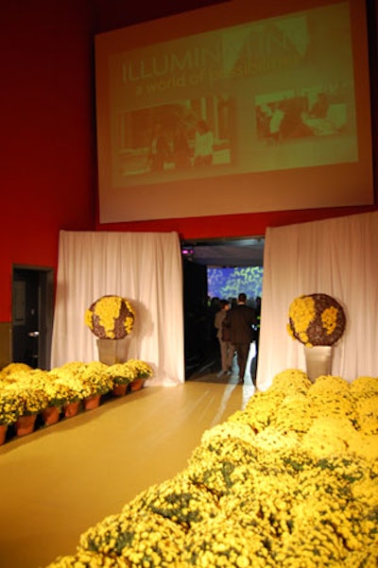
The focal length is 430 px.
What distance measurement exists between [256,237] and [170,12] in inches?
182

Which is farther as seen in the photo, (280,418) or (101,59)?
(101,59)

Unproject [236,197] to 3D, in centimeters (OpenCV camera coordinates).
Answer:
(81, -145, 730)

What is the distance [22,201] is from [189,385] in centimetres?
396

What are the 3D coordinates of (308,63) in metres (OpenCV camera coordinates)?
(1.87, -3.45, 6.76)

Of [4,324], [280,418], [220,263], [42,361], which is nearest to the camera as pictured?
[280,418]

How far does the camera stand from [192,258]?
11.4 meters

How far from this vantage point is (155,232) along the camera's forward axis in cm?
748

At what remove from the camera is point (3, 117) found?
635 cm

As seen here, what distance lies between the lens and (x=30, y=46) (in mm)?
6910

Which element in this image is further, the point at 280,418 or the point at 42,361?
the point at 42,361

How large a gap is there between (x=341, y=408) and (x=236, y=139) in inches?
203

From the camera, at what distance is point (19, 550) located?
8.00ft

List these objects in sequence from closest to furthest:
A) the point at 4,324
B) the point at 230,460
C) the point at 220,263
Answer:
1. the point at 230,460
2. the point at 4,324
3. the point at 220,263

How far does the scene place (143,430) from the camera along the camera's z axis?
4680 mm

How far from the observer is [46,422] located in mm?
4812

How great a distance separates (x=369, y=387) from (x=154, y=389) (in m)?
3.42

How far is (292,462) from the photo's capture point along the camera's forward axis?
8.51 ft

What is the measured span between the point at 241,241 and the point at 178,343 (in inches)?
83.5

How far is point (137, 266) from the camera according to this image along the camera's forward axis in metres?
7.53

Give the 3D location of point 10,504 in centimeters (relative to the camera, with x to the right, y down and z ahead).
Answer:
(-123, 153, 299)

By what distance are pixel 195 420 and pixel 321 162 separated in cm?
437

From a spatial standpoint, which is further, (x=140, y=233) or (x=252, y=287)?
(x=252, y=287)
